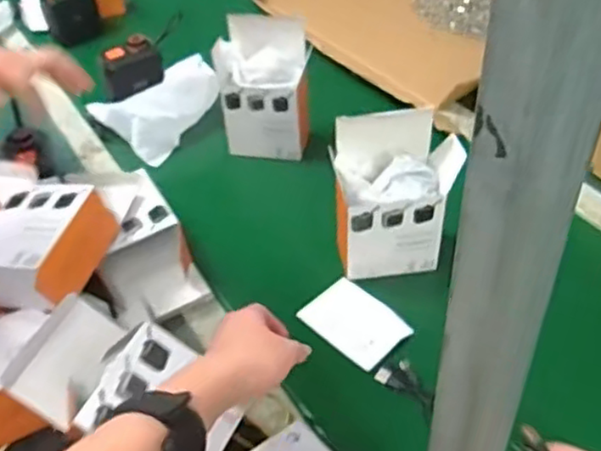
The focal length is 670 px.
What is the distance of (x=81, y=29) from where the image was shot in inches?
44.95

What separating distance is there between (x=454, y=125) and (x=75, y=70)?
1.609ft

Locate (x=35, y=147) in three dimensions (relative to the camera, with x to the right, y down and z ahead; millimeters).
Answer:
(-319, -94, 786)

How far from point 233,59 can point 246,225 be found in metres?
0.220

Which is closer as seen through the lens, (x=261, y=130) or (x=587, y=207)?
(x=587, y=207)

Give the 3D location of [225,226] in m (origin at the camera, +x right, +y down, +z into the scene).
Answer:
(-0.104, 0.001, 0.911)

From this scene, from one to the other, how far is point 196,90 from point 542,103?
2.578ft

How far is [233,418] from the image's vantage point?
1.765ft

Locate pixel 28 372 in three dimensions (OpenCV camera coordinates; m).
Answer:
(-0.229, 0.123, 0.553)

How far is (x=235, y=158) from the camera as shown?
917 millimetres

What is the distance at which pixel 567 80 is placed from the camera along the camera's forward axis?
0.169 metres

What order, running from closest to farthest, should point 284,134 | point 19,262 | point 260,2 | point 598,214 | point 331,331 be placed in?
point 19,262 → point 331,331 → point 598,214 → point 284,134 → point 260,2

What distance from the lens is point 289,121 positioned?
84.9 cm

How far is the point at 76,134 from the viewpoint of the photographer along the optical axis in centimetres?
95.2

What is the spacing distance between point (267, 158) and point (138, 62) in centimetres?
24.8

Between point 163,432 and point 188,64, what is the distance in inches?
26.31

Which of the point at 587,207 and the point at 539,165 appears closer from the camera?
the point at 539,165

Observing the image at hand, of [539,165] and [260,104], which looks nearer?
[539,165]

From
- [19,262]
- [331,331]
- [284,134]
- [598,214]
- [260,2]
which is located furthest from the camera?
[260,2]

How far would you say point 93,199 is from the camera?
2.180 feet

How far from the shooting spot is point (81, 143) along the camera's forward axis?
0.942 metres

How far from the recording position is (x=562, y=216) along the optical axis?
8.33 inches

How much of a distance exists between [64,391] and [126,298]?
0.146 meters
